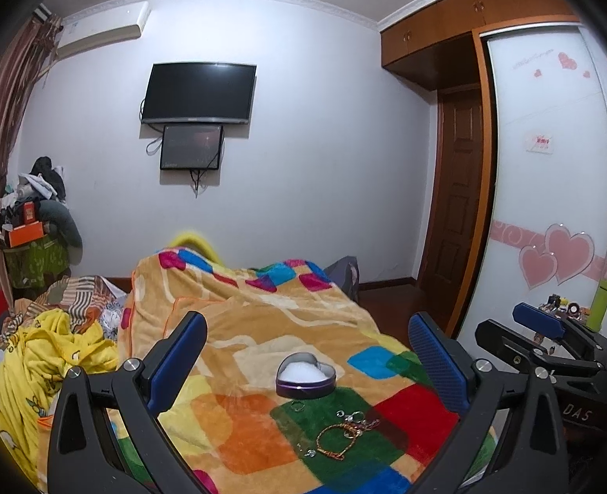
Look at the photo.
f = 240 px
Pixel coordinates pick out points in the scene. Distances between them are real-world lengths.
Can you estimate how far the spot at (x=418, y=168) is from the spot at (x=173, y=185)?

Measured point to point, the spot at (x=173, y=185) and the spot at (x=418, y=168) are 2.06 meters apart.

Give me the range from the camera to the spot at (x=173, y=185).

Along the camera's viewing axis, the spot at (x=173, y=185) is 1.37 meters out.

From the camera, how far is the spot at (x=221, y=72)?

The depth of the spot at (x=221, y=72) is 1.19 meters.

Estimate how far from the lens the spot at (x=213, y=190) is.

Seen from the camera, the spot at (x=213, y=190) lies at a depth of 1.48 meters.

